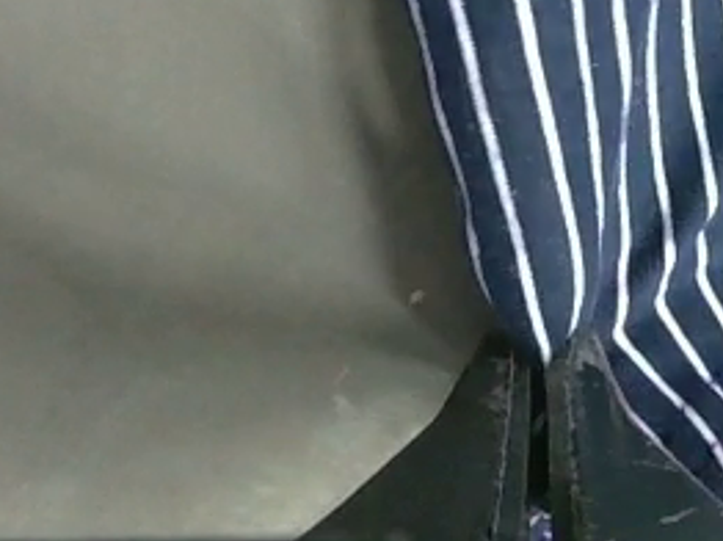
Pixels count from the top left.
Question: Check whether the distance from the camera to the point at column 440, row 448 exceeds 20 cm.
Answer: No

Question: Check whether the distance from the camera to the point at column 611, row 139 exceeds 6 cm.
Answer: Yes

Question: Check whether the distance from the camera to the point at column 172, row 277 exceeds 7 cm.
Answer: Yes

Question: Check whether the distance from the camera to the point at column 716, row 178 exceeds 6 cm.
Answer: Yes

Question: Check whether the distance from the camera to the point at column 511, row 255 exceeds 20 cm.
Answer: No

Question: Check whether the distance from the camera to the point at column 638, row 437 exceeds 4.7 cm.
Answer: Yes

